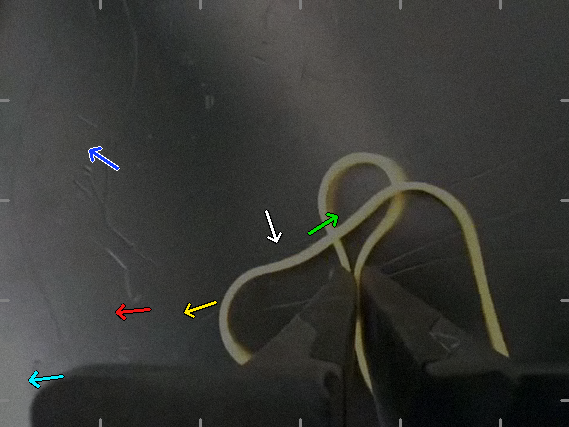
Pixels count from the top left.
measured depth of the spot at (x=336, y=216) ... 11 cm
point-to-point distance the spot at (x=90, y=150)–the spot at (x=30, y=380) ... 8 cm
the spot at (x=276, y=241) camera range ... 11 cm
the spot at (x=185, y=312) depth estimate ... 12 cm
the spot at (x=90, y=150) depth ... 13 cm
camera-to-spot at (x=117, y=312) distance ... 12 cm
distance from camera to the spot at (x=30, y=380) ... 13 cm
